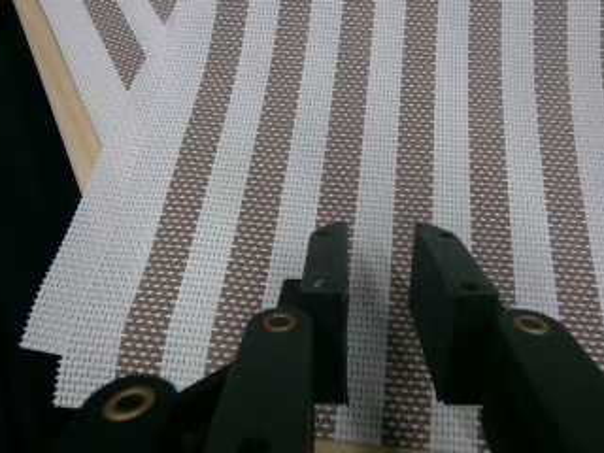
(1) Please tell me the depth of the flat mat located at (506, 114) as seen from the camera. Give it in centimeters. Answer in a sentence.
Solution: The distance between the lens and the flat mat located at (506, 114) is 14.4 cm.
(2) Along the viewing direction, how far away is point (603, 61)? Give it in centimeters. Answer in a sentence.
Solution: In this image, the depth of point (603, 61) is roughly 15.0 cm.
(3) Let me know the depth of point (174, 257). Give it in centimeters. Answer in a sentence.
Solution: In camera coordinates, point (174, 257) has a depth of 13.2 cm.
